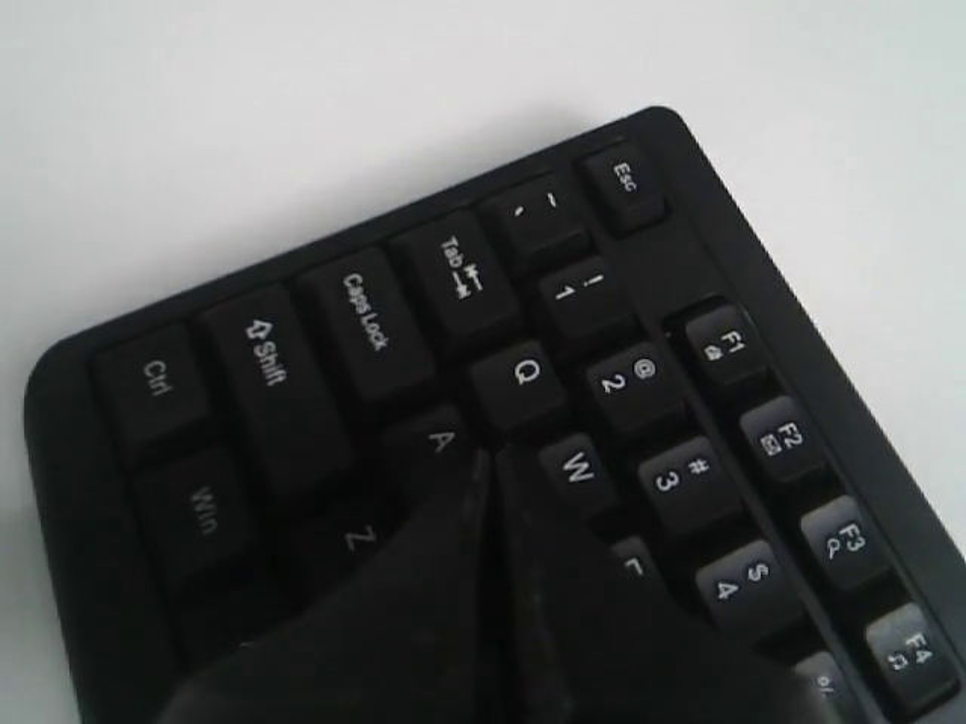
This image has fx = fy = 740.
### Tell me whether the jaws would still fall short of the keyboard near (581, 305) once pushed 2 inches along their axis. (Y/N)
N

### The gripper needs to line up with the keyboard; what side-to-side move does that take? Answer in inches.
Right 0.7 inches

